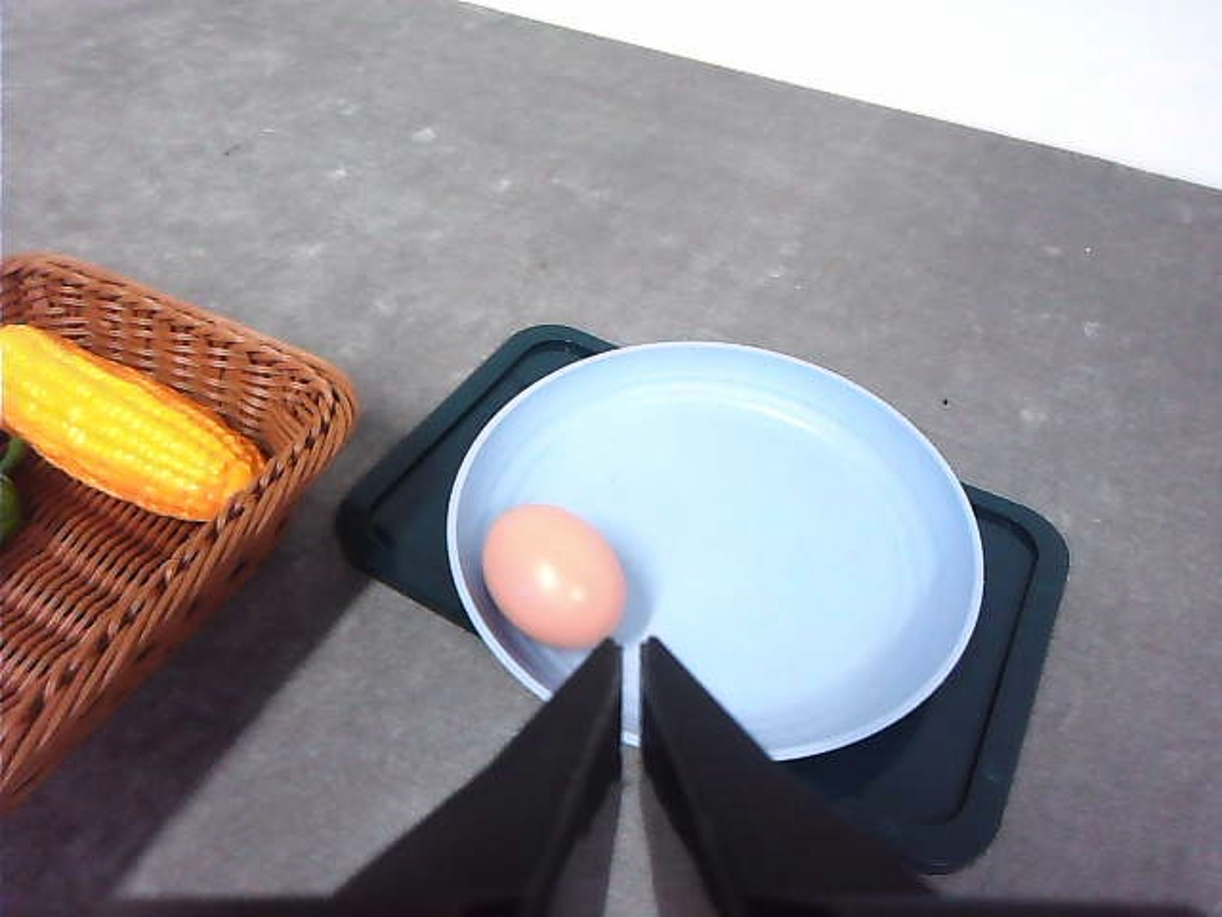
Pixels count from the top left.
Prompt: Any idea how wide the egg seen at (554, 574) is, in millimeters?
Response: 54 millimeters

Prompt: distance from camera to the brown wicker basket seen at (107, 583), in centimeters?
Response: 32.6 centimeters

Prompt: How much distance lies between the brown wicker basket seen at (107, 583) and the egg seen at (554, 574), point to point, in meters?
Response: 0.174 meters

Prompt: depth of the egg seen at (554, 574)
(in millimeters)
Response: 289 millimeters

